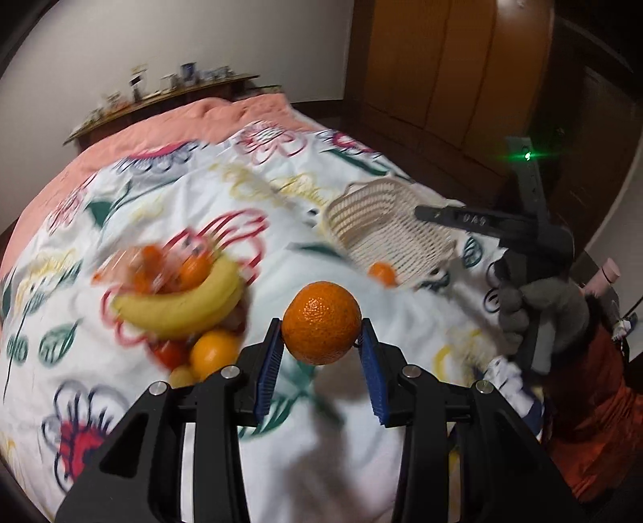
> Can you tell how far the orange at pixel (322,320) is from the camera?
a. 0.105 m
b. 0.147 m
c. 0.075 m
a. 0.105 m
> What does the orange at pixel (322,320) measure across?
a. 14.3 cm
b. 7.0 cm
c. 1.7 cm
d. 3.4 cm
d. 3.4 cm
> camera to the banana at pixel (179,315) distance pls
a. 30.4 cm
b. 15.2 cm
b. 15.2 cm
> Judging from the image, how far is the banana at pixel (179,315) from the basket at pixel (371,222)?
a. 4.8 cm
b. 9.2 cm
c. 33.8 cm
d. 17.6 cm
c. 33.8 cm
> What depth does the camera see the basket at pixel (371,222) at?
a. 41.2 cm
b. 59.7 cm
a. 41.2 cm
